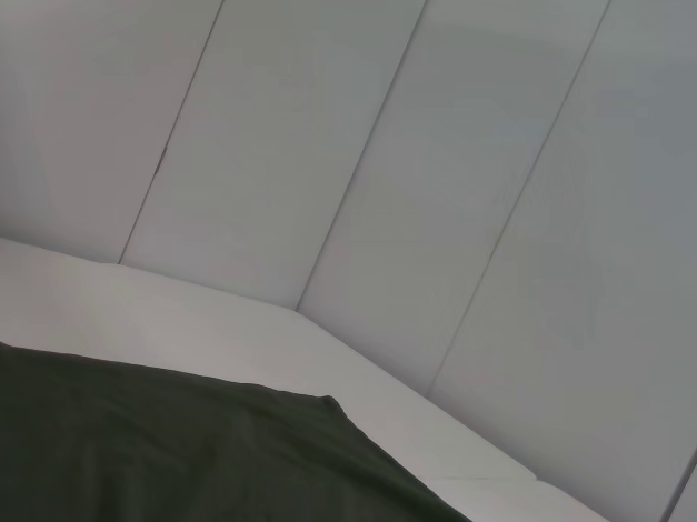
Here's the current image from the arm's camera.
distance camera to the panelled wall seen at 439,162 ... 1211 millimeters
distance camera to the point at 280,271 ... 1288 millimeters
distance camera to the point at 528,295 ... 1056 millimeters
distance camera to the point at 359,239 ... 1289 millimeters
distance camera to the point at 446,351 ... 1127 millimeters
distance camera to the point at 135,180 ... 1032 millimeters
